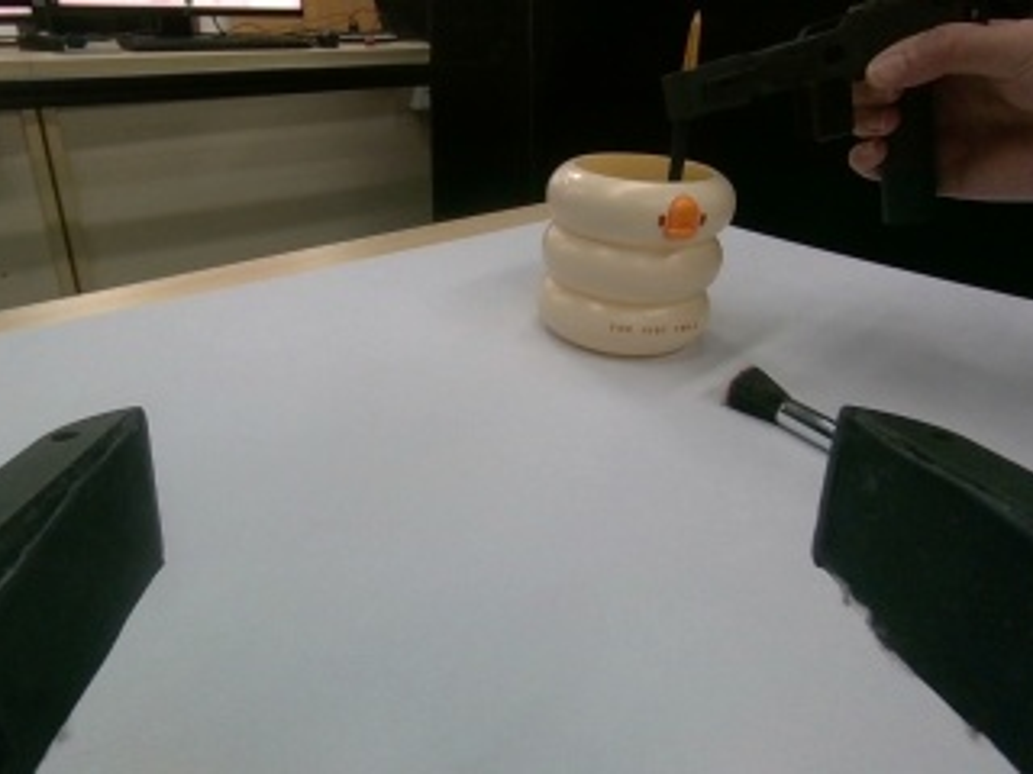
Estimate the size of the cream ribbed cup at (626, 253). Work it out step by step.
Actual span ≈ 9.6 cm
Endpoints: (543, 248), (720, 260)
Span in pixels = √((720 − 543)² + (260 − 248)²) = 177 px
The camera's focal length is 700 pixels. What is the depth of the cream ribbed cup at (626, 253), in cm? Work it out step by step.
Distance = focal length × actual span ÷ span in pixels = 700 × 9.6 ÷ 177 = 38.0 cm
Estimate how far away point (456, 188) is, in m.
1.521
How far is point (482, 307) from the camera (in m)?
0.466
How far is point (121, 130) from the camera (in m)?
1.427
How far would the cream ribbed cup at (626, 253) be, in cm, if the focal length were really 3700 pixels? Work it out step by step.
Distance = focal length × actual span ÷ span in pixels = 3700 × 9.6 ÷ 177 = 200.7 cm
